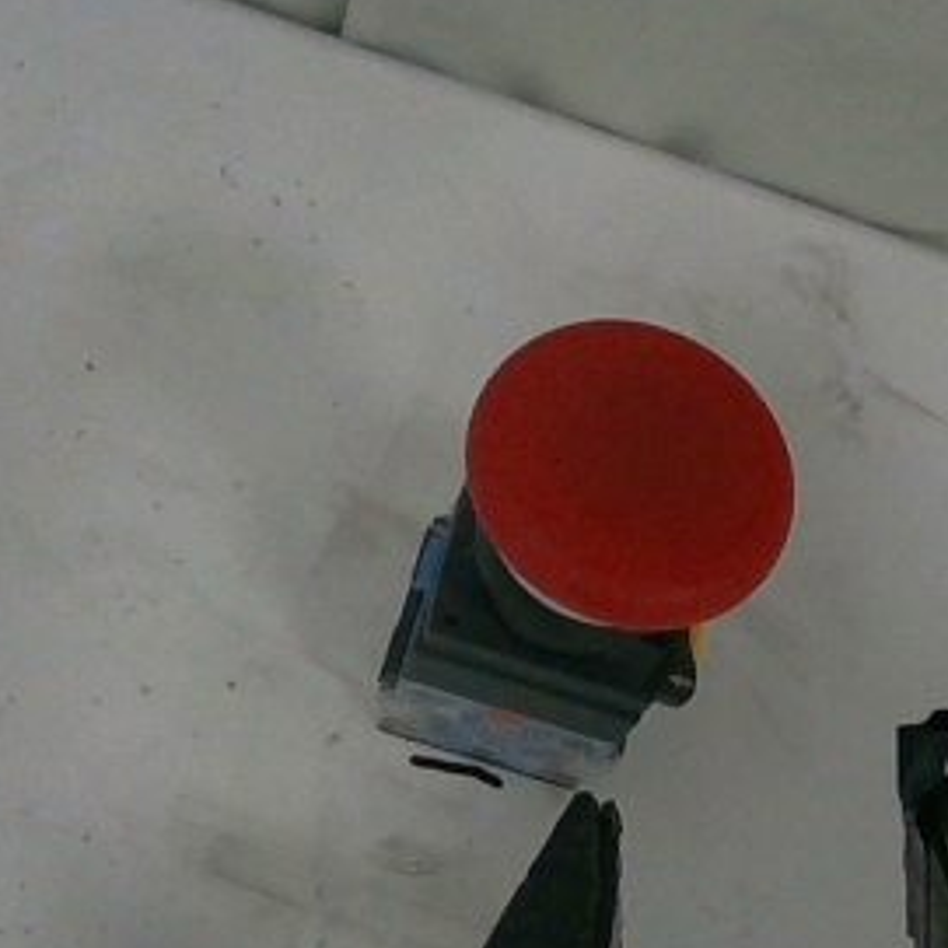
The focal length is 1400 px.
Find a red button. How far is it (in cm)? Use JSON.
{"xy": [627, 453], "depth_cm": 15.4}
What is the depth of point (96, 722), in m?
0.20
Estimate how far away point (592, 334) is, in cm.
15.9
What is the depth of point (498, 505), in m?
0.15
